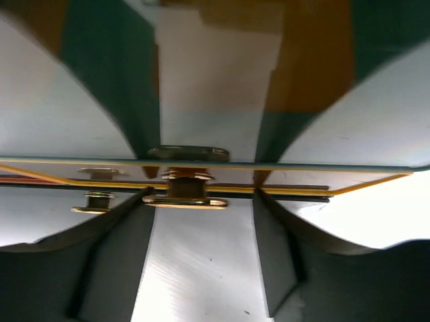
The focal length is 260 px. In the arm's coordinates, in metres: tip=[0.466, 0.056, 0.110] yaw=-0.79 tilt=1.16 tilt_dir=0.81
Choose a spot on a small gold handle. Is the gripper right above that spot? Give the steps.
Small gold handle: at (185, 192)
Spot straight below the gripper: (204, 194)
Gap right in the image ≈ -0.004 m
Gap up in the image ≈ -0.004 m
Image right, in the arm's axes = (cos(yaw), sin(yaw)) = (cos(-0.79), sin(-0.79)) = (0.704, -0.710)
Image up, in the arm's axes = (-sin(yaw), cos(yaw)) = (0.710, 0.704)
Move = gap right × image right + gap up × image up = -0.004 × (0.704, -0.710) + (-0.004) × (0.710, 0.704) = (-0.006, 0.000) m
Goal = tip + move = (0.466, 0.056) + (-0.006, 0.000) = (0.460, 0.056) m
Length of the move = √((-0.006)² + 0.000²) = 0.006 m
Lined up (within 0.02 m)? 0.006 < 0.02, so yes
